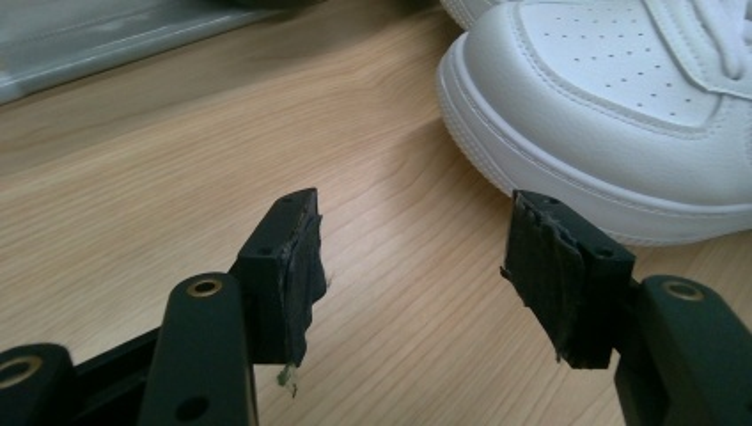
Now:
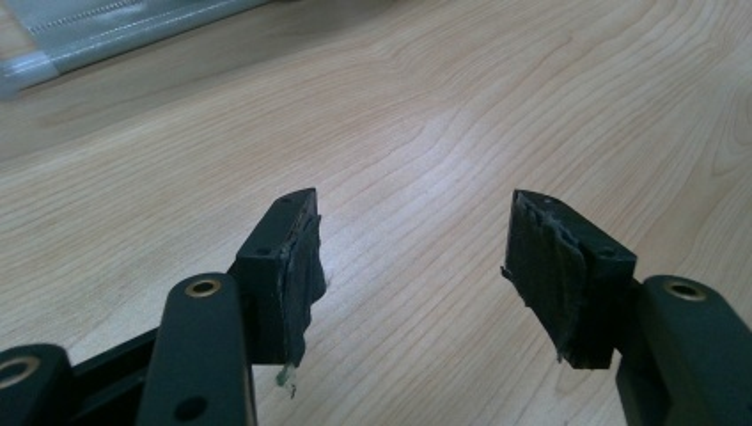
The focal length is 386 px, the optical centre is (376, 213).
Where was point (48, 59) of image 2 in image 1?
[11, 80]
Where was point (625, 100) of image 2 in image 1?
hidden
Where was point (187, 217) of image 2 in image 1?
[148, 255]
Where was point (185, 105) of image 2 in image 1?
[156, 132]
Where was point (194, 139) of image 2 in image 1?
[162, 169]
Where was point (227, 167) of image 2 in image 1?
[196, 201]
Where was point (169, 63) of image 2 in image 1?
[142, 85]
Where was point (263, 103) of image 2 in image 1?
[238, 132]
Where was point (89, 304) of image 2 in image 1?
hidden
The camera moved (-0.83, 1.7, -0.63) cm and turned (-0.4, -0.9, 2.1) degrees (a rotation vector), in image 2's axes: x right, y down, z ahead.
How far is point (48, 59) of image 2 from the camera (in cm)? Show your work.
Same point in image 1: (11, 80)
Lens distortion: small
Without the rotation = (11, 80) rotated by (0.4, 0.9, -2.1) degrees = (17, 92)
Parallax in y = 92 - 59 = 33 px
Pixels from centre = 92 - 213 = -121 px
Depth = (focal length * move down - pixels from centre * move ahead) / parallax = (386 * 1.7 - (-121) * (-0.63)) / 33 = (656.2 - 76.23) / 33 = 579.97 / 33 = 17.6 cm
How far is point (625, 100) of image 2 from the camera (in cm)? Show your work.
Same point in image 1: hidden, so can't triangulate
Estimated depth ~ 25.5 cm
